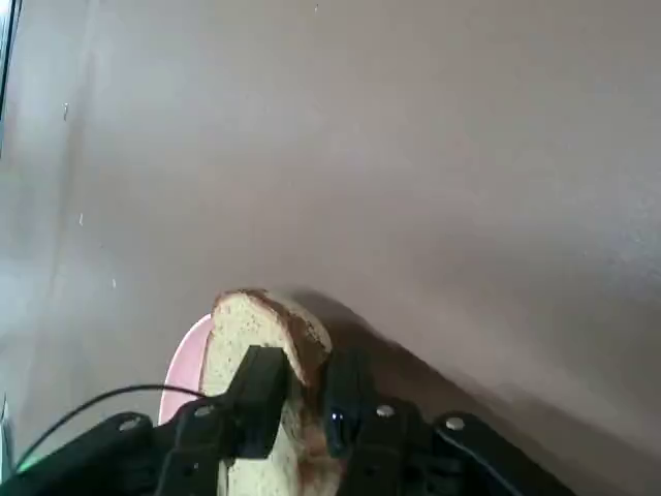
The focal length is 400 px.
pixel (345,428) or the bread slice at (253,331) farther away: the bread slice at (253,331)
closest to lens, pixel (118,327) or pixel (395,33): pixel (395,33)
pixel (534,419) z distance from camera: 5.6 inches
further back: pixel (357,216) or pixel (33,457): pixel (33,457)
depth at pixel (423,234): 7.1 inches
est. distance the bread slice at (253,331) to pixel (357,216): 3.0 inches
